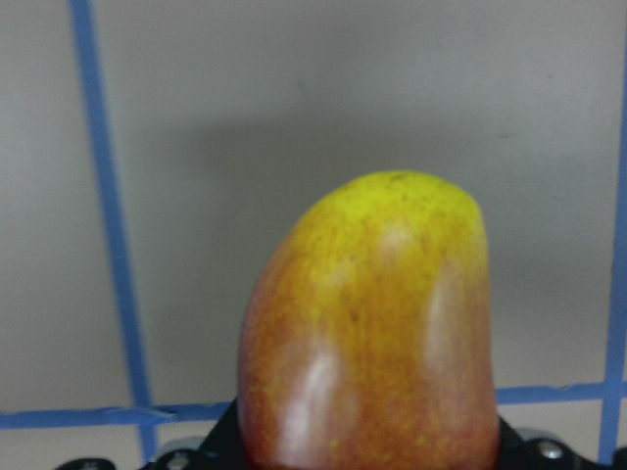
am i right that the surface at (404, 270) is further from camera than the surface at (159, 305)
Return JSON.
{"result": false}
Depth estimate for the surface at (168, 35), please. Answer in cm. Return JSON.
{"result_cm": 21}
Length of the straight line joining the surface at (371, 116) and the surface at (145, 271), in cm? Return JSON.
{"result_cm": 14}
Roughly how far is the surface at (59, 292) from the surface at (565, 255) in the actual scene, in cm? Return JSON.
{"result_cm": 27}
